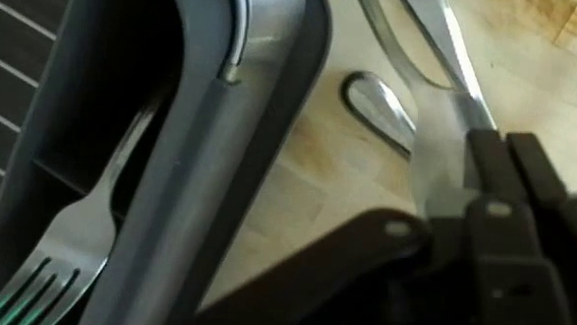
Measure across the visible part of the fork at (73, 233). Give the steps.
Actual span ≈ 2.6 cm
Opposite edges: (53, 219), (107, 259)
Span in pixels = √((107 − 53)² + (259 − 219)²) = 67 px
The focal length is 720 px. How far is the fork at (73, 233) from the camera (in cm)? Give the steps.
Distance from the camera = focal length × actual span / span in pixels = 720 × 2.6 / 67 = 27.9 cm
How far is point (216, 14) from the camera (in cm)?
27.1
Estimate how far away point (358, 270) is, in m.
0.109
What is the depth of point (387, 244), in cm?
11.5
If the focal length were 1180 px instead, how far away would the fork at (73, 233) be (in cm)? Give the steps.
Distance from the camera = focal length × actual span / span in pixels = 1180 × 2.6 / 67 = 45.8 cm
